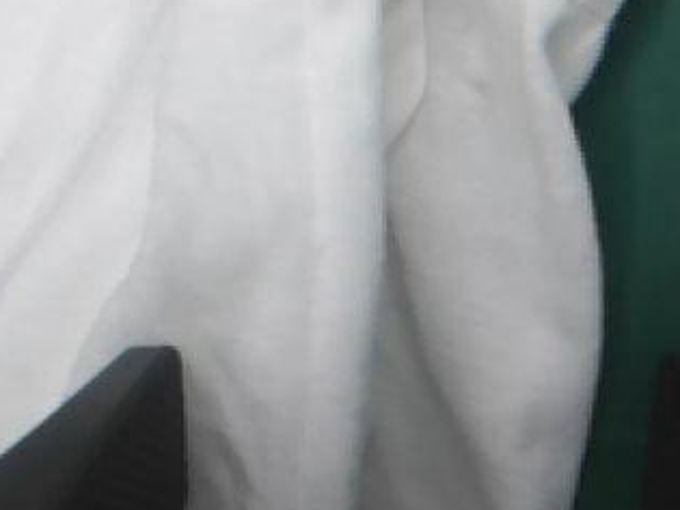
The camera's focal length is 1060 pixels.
Estimate how far from the lens the spot at 68,139 is. Report lengths in centimetres. Tell me briefly. Close to 17.2 cm.
Measure the straight-line distance from the spot at 68,139 to the spot at 454,152. Report lengths in centimetres. Answer in a sentence. My estimate is 6.7 cm.
From the camera, how far is the spot at 454,152 (centimetres)? Answer in a sentence. I'd say 13.8 cm.
How far away from the viewer does the spot at 521,364 sit (centimetres)? Tell me briefly. 13.3 cm from the camera.
